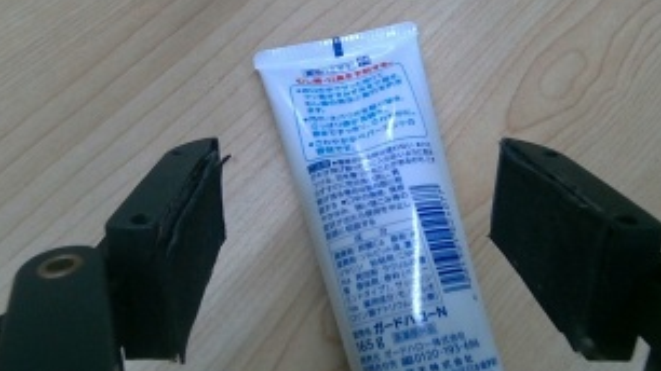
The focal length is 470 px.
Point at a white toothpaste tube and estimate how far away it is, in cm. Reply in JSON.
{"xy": [344, 83], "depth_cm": 17.0}
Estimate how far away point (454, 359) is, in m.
0.123
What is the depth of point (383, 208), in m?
0.138
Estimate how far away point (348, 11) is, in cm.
18.7
